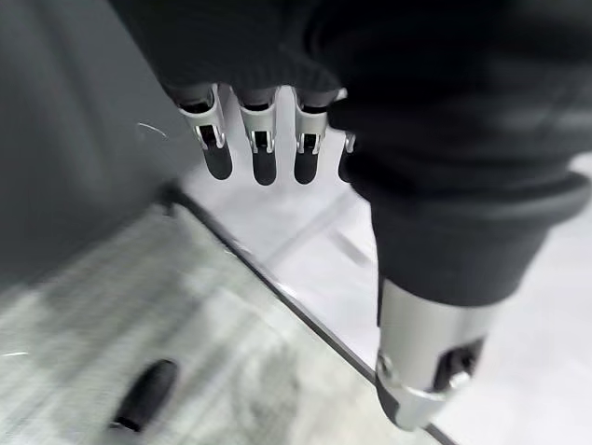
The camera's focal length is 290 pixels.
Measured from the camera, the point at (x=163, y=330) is 0.584 meters away.
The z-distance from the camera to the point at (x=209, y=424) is 0.549 meters.
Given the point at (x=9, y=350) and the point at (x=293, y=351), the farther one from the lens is the point at (x=293, y=351).
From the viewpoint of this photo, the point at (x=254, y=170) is 0.178 meters away.
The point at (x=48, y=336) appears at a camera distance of 0.503 meters.
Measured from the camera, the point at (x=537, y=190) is 0.058 meters away.
